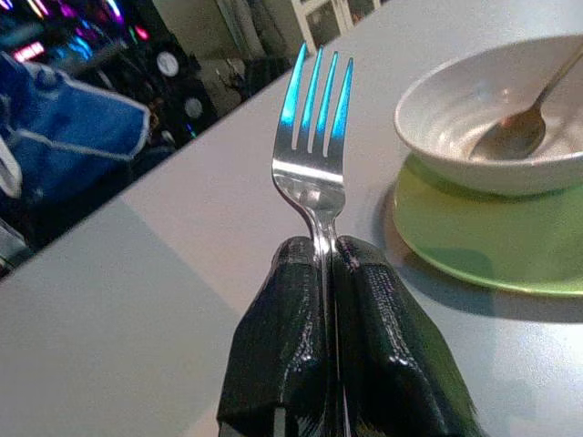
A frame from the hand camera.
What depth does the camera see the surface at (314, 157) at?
roughly 13.0 centimeters
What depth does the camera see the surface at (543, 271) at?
roughly 20.7 centimeters
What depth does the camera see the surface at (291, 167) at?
roughly 12.7 centimeters
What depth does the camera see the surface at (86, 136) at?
roughly 59.4 centimeters
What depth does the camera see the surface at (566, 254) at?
roughly 21.2 centimeters
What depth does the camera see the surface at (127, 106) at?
roughly 65.1 centimeters
